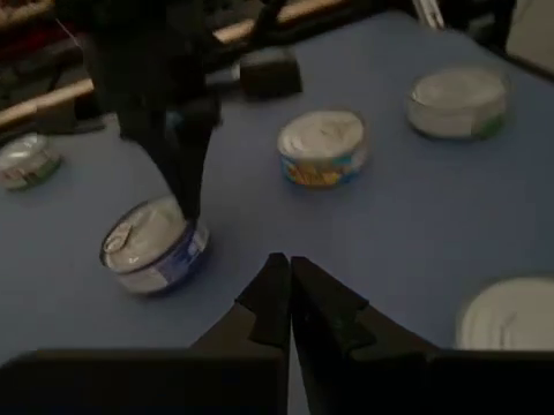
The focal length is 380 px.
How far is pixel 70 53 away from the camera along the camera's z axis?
3133 millimetres

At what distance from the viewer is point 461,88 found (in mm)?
348

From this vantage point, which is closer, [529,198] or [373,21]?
[529,198]

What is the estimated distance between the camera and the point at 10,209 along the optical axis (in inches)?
17.30

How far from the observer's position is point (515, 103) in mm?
366

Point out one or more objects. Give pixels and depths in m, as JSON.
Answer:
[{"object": "tin", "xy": [155, 244], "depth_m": 0.281}]

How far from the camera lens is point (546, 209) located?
10.79 inches

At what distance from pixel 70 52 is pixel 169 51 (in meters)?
3.608

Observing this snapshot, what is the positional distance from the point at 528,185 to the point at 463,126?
7.4cm

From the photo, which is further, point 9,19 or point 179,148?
point 9,19

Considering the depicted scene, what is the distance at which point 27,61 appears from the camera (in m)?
3.072

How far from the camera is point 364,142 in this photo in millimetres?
335

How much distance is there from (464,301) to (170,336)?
7.87 inches

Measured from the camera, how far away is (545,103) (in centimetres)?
35.6

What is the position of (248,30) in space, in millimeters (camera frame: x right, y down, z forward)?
(-47, -291, 612)

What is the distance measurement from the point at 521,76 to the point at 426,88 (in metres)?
0.115

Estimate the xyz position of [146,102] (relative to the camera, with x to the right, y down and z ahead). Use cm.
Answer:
(-8.9, -7.1, 24.9)

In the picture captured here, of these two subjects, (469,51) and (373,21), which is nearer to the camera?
(469,51)
